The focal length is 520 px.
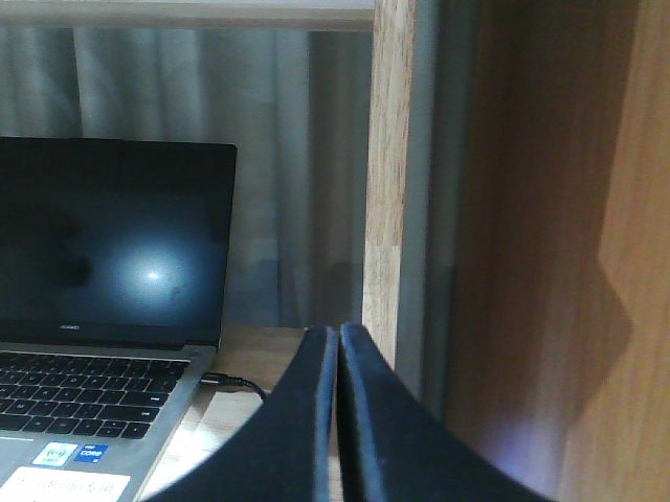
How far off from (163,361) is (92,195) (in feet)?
0.662

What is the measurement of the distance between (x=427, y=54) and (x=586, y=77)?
0.257 metres

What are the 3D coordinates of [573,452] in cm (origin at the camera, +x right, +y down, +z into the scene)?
(19.6, 18.1, 42.8)

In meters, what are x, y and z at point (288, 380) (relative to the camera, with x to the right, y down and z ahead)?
(-0.008, 0.026, 0.091)

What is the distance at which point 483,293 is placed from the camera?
0.680 m

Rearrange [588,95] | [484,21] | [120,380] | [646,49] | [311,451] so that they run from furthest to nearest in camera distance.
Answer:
1. [484,21]
2. [120,380]
3. [588,95]
4. [646,49]
5. [311,451]

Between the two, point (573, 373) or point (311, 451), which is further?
point (573, 373)

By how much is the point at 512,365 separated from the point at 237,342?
0.295 m

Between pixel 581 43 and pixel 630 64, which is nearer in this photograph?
pixel 630 64

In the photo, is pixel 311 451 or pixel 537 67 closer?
pixel 311 451

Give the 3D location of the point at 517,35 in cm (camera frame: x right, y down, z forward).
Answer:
(19.3, -20.6, 55.1)

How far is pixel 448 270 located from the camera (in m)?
0.731

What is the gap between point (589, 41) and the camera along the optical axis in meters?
0.409

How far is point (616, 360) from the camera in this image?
36.6 centimetres

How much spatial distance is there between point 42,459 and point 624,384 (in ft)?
1.339

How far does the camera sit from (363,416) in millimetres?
81

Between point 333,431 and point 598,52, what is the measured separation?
0.369 m

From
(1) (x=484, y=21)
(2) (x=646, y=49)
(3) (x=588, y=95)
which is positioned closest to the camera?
(2) (x=646, y=49)

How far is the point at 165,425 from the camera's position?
0.413 metres

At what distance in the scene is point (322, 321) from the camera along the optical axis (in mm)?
707

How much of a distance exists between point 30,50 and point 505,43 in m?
0.557

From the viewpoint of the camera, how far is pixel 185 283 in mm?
547

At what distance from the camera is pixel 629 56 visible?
0.358m
